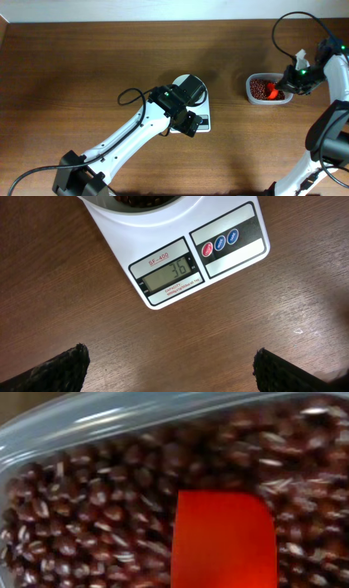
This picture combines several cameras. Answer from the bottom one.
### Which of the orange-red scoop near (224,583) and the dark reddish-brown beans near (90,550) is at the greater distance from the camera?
The dark reddish-brown beans.

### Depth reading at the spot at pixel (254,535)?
About 117 millimetres.

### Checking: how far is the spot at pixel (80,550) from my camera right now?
About 140 millimetres.

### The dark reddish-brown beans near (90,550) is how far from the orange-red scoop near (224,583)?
About 51 millimetres.

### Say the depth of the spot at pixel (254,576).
About 112 millimetres.

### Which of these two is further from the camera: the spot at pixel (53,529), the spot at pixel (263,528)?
The spot at pixel (53,529).

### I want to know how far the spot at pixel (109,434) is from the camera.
About 119 millimetres.

